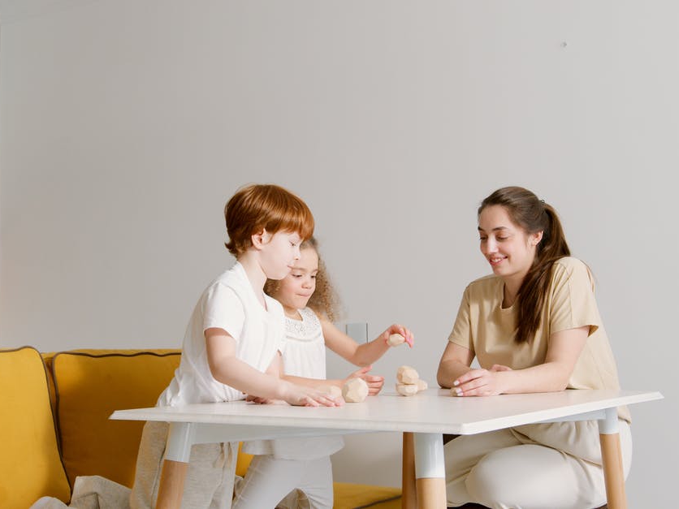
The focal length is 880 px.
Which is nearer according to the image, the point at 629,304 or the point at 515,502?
the point at 515,502

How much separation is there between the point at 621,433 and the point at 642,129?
4.14 ft

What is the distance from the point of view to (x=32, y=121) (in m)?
4.66

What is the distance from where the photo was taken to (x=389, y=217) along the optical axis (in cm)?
350

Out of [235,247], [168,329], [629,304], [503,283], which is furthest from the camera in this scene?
[168,329]

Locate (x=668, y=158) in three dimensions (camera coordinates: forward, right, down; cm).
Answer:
(297, 108, -32)

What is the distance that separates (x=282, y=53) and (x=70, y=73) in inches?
53.1

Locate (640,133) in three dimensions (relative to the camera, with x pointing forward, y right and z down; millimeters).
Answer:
(3017, 1008, -406)

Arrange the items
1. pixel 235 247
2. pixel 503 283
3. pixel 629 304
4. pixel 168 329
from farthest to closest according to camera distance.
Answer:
pixel 168 329 > pixel 629 304 > pixel 503 283 > pixel 235 247

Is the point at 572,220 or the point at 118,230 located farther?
the point at 118,230

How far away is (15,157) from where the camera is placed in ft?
15.5

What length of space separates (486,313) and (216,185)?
1960 millimetres

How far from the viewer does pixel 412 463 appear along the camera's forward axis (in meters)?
2.28

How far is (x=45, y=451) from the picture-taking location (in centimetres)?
225

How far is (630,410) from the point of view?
2.98 meters

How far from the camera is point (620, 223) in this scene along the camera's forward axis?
3.03 meters

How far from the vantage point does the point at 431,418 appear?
1.32 metres

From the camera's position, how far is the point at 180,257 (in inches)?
160

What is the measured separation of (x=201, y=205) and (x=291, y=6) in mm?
977

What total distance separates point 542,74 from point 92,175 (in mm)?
2335

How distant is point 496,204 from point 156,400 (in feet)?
3.75

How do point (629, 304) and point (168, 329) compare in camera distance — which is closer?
point (629, 304)

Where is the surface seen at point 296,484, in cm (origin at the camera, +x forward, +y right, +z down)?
(204, -10, 53)
